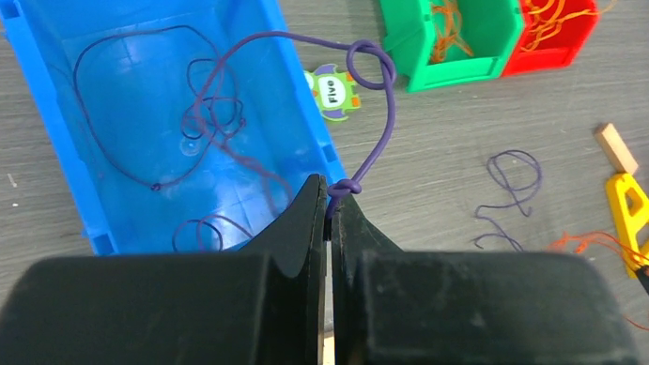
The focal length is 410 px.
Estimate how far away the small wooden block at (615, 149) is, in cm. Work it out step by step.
Physical size ≈ 7.7 cm
Opposite edges: (601, 127), (631, 174)
Apparent size = √((631 − 601)² + (174 − 127)²) = 56 px
Depth = focal length × physical size / apparent size = 410 × 7.7 / 56 = 56.4 cm
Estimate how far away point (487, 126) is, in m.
0.472
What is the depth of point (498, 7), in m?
0.418
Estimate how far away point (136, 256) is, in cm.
3.4
